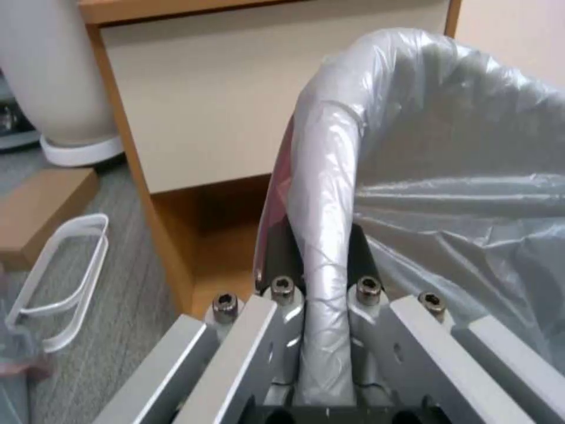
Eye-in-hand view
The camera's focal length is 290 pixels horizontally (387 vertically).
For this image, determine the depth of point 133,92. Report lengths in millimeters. around 311 millimeters
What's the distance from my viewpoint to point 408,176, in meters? around 0.153 meters
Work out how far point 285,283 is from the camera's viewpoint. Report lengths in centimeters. around 9.6 centimeters
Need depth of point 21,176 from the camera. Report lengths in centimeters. around 102.6 centimeters
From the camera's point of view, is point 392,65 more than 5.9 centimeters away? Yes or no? yes
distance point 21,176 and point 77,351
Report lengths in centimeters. around 77.6 centimeters
